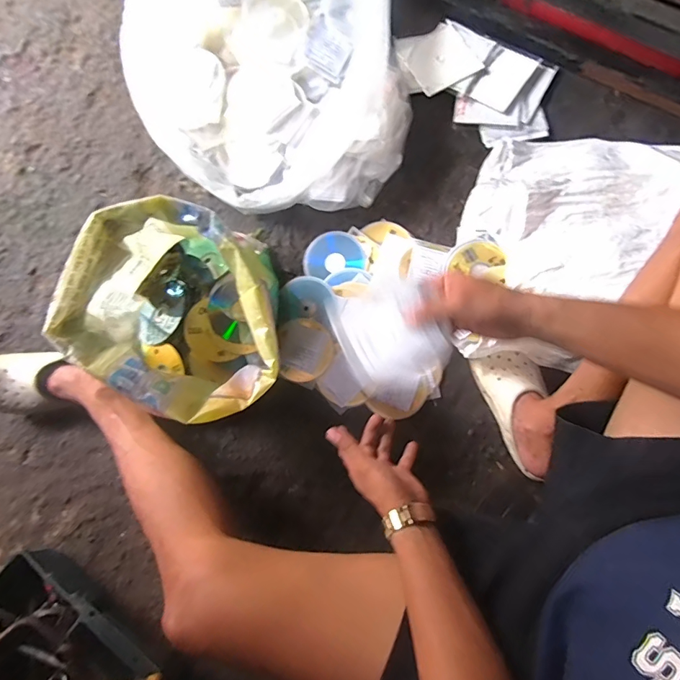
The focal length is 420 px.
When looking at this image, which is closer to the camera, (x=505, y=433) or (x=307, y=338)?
(x=505, y=433)

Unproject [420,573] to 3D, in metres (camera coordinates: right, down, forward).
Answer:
(0.081, 0.236, 0.430)

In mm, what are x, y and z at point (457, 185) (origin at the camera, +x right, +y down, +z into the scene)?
(235, -310, 850)

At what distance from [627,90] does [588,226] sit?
356mm

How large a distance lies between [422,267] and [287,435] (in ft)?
1.296

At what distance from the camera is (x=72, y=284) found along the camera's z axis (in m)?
0.545

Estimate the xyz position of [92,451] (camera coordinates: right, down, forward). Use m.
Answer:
(-0.447, 0.201, 0.766)

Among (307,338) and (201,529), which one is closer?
(201,529)

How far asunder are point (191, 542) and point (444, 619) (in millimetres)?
297

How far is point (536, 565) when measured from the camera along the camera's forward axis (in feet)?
1.501

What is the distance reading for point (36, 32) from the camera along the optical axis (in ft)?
3.054

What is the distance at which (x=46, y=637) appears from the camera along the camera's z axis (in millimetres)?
639

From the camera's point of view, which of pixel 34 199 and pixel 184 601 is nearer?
pixel 184 601

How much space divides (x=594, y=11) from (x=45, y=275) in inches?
41.85

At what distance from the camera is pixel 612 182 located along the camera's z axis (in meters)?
0.702

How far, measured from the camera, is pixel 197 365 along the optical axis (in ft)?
2.352

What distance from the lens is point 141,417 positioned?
0.666 m

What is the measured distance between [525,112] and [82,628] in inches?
46.32

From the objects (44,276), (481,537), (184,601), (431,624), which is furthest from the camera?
(44,276)

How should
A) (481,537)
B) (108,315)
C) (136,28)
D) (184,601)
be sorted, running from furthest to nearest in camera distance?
1. (136,28)
2. (108,315)
3. (481,537)
4. (184,601)

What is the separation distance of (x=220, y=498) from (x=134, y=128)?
2.512ft

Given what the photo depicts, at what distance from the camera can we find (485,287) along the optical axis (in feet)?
1.409

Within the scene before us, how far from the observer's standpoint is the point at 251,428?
774mm
